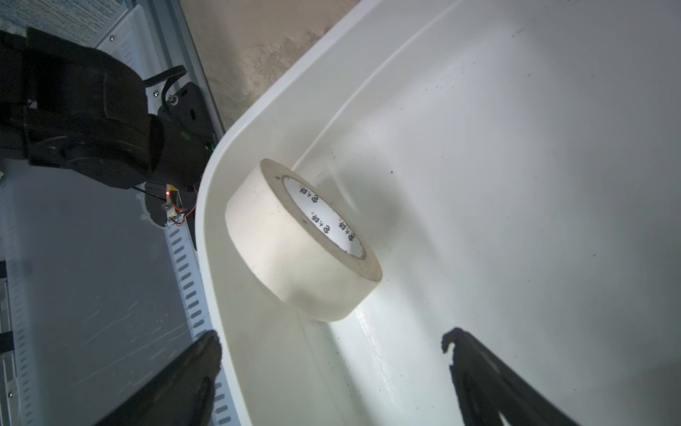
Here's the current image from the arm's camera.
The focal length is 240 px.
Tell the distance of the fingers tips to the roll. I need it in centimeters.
approx. 4.8 centimeters

